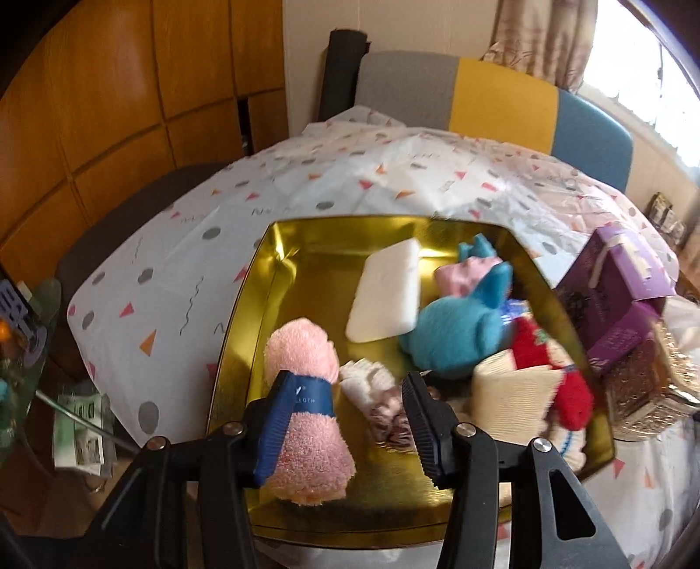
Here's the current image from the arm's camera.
- Depth to the spot at column 355, row 458, please.
- 16.3 cm.
- How far does the spot at column 194, row 453 sit from the spot at column 194, row 458?
- 0.2 cm.
- Less than 4.8 cm between the lens and the spot at column 194, row 453?
- No.
- Which is nearest the camera out of the spot at column 194, row 458 and the spot at column 222, row 400?
- The spot at column 194, row 458.
- Which would the camera see as farther away: the spot at column 124, row 272 or the spot at column 293, row 451?
- The spot at column 124, row 272.
- please estimate depth for the spot at column 288, row 177
- 44.5 cm.
- Measure the straight-line distance from the spot at column 355, row 458 to the spot at column 222, row 400.
- 9.6 cm.
